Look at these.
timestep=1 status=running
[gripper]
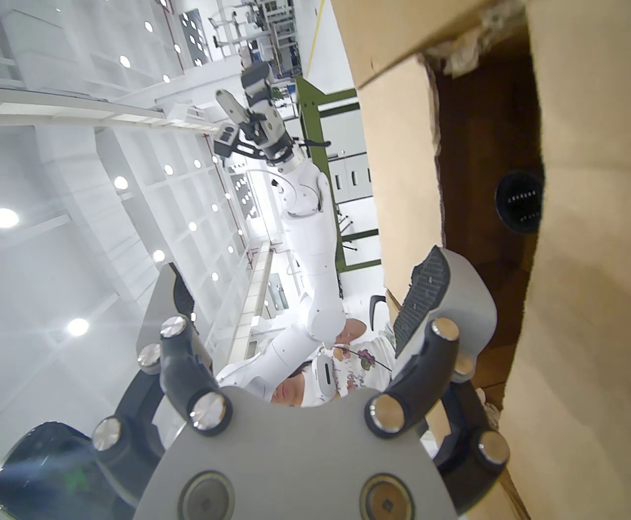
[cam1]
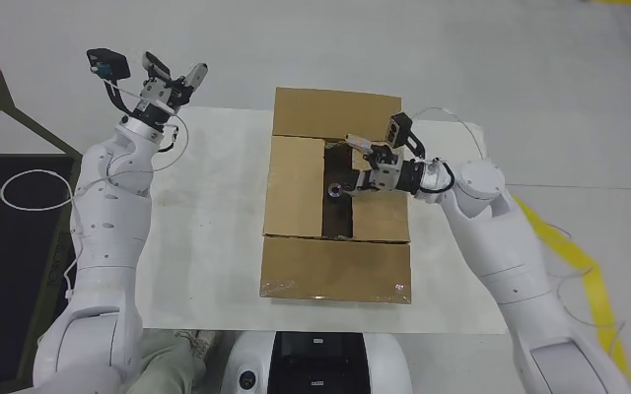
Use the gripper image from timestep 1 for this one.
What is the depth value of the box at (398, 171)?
0.17 m
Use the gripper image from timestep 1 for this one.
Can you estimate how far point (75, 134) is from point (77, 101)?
0.59 m
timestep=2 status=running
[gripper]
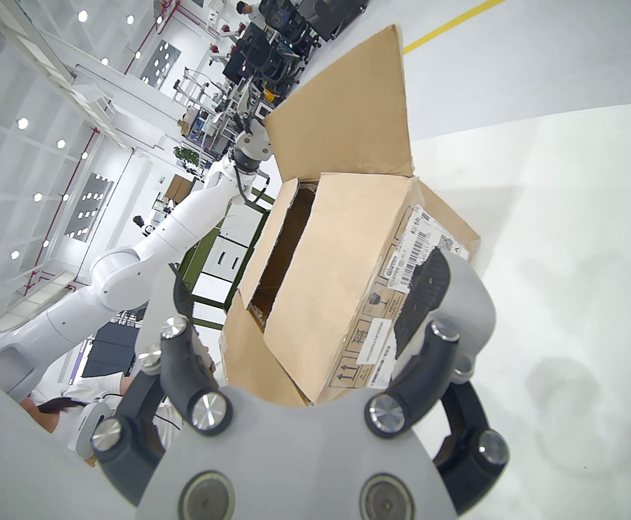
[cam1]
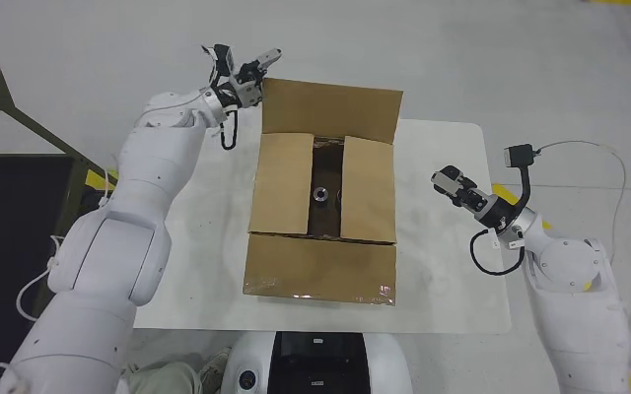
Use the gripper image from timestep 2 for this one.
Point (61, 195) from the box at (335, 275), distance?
7.45 m
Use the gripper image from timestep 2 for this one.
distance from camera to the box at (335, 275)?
0.24 m
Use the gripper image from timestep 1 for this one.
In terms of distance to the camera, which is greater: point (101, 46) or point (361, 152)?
point (101, 46)
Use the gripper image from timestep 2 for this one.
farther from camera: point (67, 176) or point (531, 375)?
point (67, 176)
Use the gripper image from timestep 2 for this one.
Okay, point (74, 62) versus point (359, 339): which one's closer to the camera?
point (359, 339)
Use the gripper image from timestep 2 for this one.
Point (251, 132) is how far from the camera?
0.43 m
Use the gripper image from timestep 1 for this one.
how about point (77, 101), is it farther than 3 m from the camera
yes
